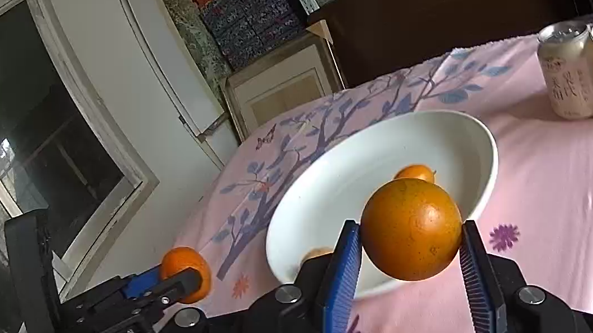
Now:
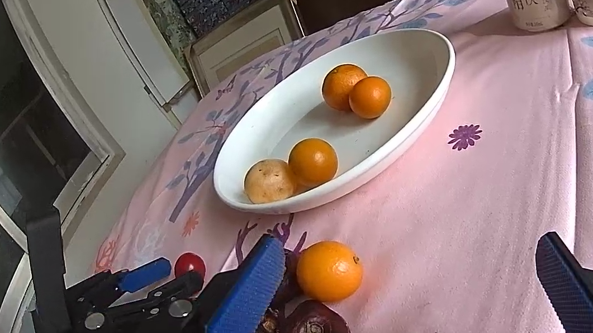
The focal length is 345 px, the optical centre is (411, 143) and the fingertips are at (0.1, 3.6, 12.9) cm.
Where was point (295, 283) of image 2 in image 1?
out of view
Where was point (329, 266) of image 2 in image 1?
out of view
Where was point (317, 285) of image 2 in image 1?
out of view
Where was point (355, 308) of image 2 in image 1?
out of view
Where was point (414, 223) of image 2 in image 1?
[457, 318]
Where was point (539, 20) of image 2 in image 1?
[577, 111]
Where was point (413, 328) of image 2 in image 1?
out of view
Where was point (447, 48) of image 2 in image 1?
[490, 144]
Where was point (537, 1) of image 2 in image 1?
[576, 93]
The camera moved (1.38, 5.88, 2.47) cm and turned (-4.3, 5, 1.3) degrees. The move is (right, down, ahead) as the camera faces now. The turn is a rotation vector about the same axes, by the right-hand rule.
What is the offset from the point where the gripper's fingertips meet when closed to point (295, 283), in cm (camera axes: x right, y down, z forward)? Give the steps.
In image 1: out of view, so can't triangulate
Depth by eye: about 19.2 cm
Right of the camera: about -7.2 cm
Down from the camera: about 8.7 cm
From the fingertips = (right, down, depth) - fingertips = (-7.2, 8.7, 19.2) - (0.1, 3.6, 12.9) = (-7.3, 5.1, 6.3) cm
Between the fingers? no
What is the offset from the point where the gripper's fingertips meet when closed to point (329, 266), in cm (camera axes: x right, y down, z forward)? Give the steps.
In image 1: out of view, so can't triangulate
Depth by eye: about 17.2 cm
Right of the camera: about -4.4 cm
Down from the camera: about 6.6 cm
From the fingertips = (right, down, depth) - fingertips = (-4.4, 6.6, 17.2) - (0.1, 3.6, 12.9) = (-4.5, 3.0, 4.3) cm
Between the fingers? no
